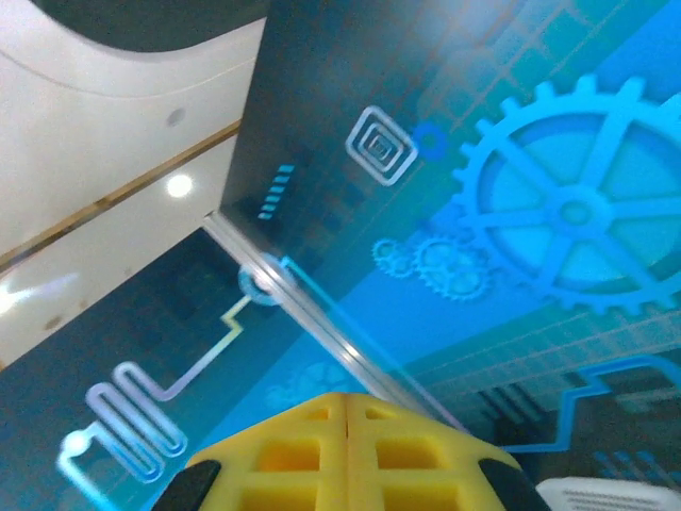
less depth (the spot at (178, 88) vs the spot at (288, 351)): spot at (288, 351)
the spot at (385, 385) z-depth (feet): 3
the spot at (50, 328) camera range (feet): 10
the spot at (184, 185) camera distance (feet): 10
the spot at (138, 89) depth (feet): 7
